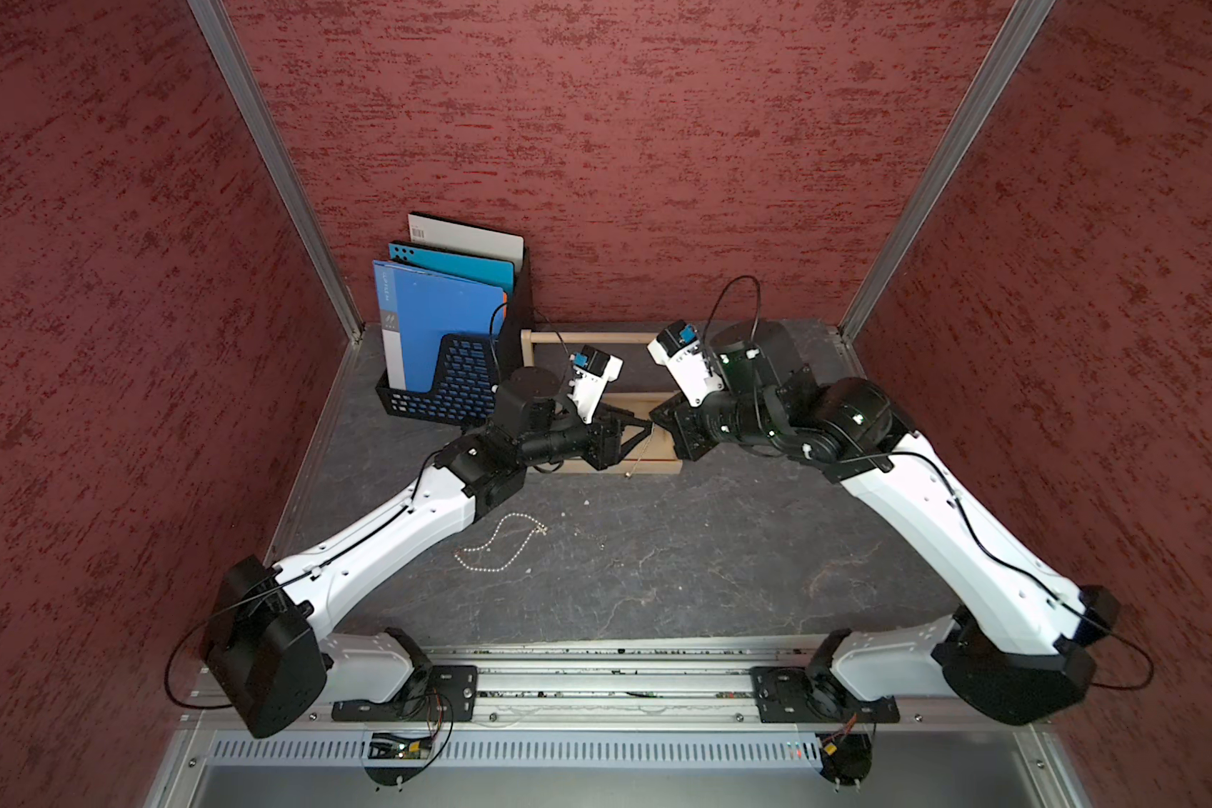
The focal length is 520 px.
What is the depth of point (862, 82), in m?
0.844
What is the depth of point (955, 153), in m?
0.916
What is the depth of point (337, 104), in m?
0.872
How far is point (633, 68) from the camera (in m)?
0.821
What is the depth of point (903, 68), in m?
0.829
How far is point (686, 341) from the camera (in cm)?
56.4
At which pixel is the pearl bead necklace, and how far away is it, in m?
(540, 529), 0.915 m
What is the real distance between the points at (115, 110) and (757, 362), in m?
0.796
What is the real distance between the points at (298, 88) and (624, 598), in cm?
99.6
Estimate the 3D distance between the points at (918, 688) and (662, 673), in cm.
35.9
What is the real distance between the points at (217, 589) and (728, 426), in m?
0.814
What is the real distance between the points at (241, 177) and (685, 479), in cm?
93.5
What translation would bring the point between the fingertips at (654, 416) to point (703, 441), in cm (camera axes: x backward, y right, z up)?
9.1, 4.2, -2.1
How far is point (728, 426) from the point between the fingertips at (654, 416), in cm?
14.7
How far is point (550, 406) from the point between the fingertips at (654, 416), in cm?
16.1
